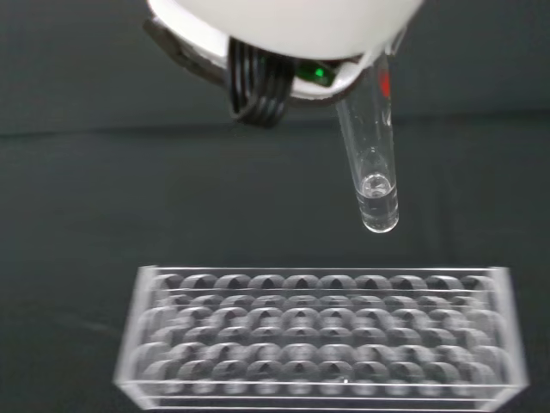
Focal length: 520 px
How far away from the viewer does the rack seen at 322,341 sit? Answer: Approximately 413mm.
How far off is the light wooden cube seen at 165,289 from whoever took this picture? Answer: This photo doesn't show any light wooden cube.
